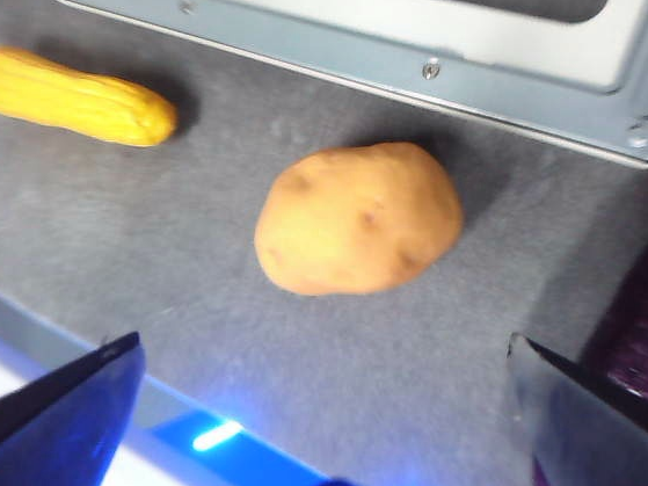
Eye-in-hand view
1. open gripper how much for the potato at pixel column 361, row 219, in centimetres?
Looks like 5.9 centimetres.
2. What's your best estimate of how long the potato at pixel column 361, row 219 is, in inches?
Around 3.4 inches long.
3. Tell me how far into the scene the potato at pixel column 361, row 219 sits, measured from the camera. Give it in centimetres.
That's 19.9 centimetres.
